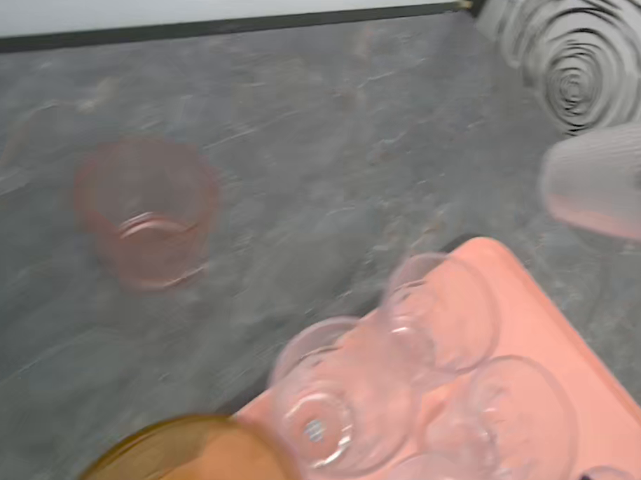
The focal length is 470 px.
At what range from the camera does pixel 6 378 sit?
0.338 m

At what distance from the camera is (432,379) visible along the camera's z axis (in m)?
0.378

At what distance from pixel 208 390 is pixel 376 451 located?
0.123m

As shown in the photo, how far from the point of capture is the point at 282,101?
0.498 meters

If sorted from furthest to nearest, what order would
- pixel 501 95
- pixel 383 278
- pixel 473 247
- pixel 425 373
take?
pixel 501 95 → pixel 473 247 → pixel 383 278 → pixel 425 373

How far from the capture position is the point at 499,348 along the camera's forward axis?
0.403m

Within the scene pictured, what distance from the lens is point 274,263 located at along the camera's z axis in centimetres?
40.8

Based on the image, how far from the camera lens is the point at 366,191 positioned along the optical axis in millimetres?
465

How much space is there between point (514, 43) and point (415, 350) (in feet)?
1.756

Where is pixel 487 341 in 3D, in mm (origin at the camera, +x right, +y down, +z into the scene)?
(150, 87, 403)

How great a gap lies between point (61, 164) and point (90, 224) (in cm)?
5.4

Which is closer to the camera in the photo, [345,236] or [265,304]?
[265,304]

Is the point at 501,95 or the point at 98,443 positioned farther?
the point at 501,95

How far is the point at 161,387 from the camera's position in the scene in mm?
348

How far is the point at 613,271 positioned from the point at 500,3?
443 millimetres

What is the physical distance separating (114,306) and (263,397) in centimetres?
11.7

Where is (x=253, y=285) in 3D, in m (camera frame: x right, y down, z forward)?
(-0.047, 0.033, 0.395)

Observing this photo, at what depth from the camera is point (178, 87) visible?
1.560 feet

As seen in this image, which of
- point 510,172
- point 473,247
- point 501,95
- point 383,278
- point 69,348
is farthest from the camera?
point 501,95

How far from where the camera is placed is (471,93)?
582mm

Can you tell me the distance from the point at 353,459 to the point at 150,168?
266mm

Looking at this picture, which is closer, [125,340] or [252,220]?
[125,340]

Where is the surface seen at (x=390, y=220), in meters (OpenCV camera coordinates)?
(0.069, -0.017, 0.454)
